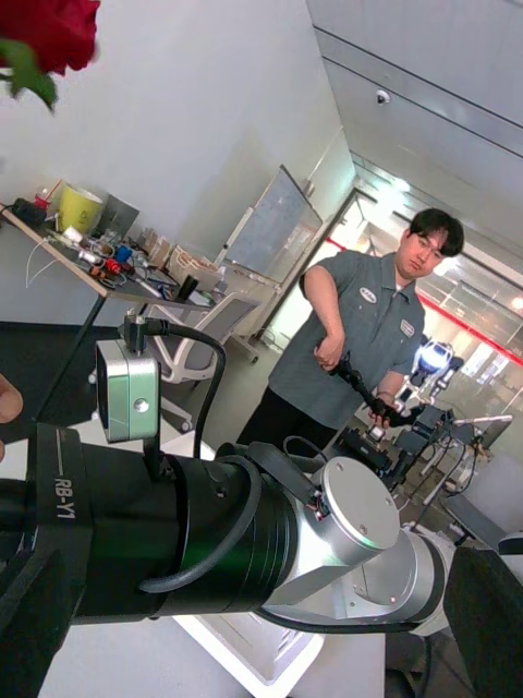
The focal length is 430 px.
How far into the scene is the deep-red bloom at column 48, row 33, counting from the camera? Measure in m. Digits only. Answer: 0.14
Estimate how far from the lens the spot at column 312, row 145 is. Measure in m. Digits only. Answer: 4.31
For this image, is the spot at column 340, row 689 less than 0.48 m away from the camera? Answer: No
